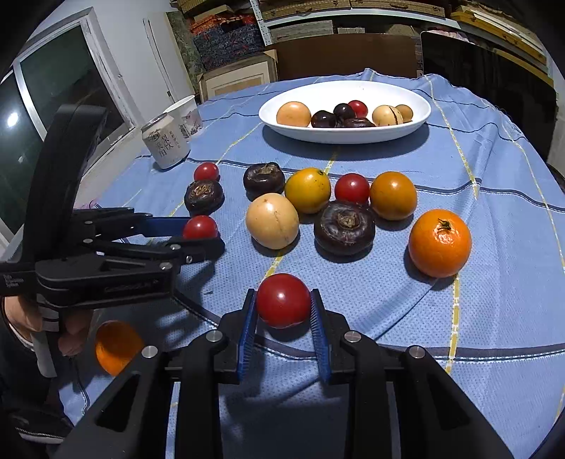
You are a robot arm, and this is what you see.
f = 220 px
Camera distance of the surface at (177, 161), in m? 0.323 metres
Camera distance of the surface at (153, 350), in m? 0.063 metres
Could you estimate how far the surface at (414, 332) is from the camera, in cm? 10.6 centimetres
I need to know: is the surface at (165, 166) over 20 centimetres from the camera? Yes
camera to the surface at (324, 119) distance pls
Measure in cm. 23.3 centimetres
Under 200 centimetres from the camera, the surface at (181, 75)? Yes
